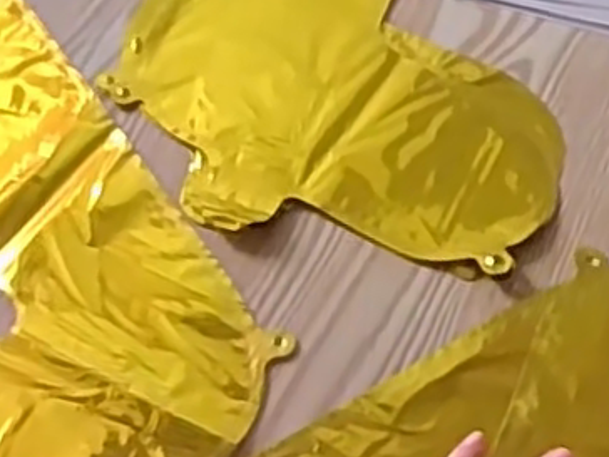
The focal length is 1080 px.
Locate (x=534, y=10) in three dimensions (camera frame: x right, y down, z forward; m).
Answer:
(0.142, -0.134, 0.676)

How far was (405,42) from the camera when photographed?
654 millimetres

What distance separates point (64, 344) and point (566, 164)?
28.6 cm

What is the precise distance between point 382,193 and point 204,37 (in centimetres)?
15.8

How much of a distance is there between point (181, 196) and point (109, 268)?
59 mm

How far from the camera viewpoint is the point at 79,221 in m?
0.574

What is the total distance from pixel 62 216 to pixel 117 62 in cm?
11.5

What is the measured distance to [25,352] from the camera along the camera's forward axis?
1.745 ft

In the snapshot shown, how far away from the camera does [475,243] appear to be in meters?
0.563

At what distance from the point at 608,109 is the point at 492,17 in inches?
3.87

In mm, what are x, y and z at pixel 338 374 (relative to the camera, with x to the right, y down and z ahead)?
(17, 71, 524)

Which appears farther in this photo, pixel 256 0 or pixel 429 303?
pixel 256 0

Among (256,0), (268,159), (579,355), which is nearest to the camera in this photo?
(579,355)

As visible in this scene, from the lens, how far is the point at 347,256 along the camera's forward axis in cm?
56.4

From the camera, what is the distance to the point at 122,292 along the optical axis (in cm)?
54.9

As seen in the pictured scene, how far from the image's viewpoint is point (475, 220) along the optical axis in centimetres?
57.2

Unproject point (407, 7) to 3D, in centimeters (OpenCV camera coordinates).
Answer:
(6.3, -13.5, 67.3)

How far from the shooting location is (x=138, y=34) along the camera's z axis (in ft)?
2.160

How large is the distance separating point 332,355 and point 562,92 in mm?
220

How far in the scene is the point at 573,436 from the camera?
1.649 feet

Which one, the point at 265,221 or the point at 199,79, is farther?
the point at 199,79

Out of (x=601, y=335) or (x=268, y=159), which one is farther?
(x=268, y=159)

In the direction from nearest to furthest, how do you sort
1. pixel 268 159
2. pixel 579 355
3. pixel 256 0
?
1. pixel 579 355
2. pixel 268 159
3. pixel 256 0
